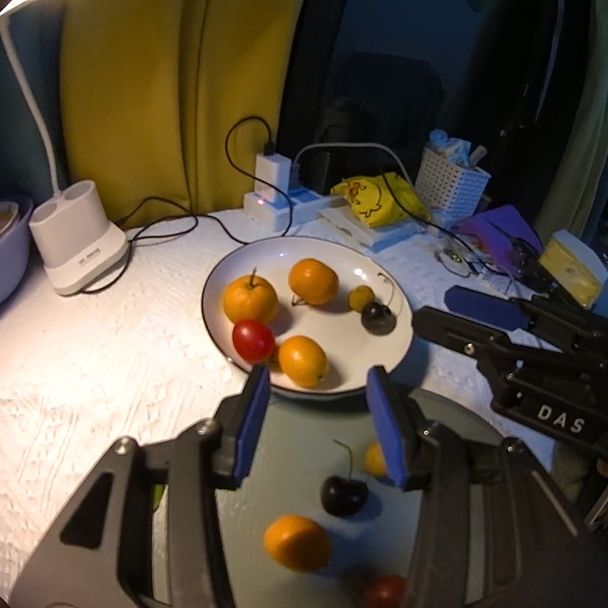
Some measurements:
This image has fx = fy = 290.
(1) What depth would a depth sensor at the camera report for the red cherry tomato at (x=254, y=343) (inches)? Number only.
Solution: 7.5
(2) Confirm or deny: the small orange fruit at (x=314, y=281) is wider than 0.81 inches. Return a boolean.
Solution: True
